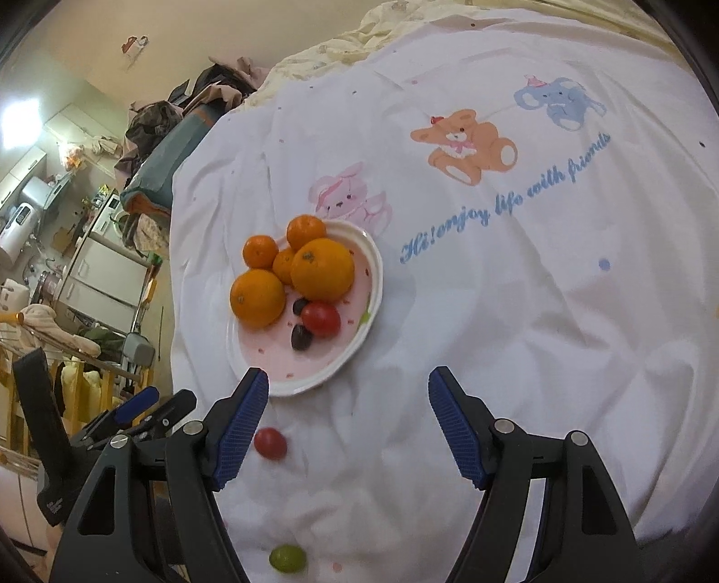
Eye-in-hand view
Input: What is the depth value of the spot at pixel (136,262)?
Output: 207.2 cm from the camera.
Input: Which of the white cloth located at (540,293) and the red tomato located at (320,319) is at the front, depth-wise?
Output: The white cloth, it seems.
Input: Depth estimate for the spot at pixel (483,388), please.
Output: It's about 17.0 cm away.
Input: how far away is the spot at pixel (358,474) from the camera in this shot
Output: Roughly 18.2 cm.
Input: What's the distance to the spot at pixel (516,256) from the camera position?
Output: It's 20.0 cm away.
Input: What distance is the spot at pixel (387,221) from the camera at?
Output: Its depth is about 27.8 cm.
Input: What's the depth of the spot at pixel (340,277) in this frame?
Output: About 25.6 cm.
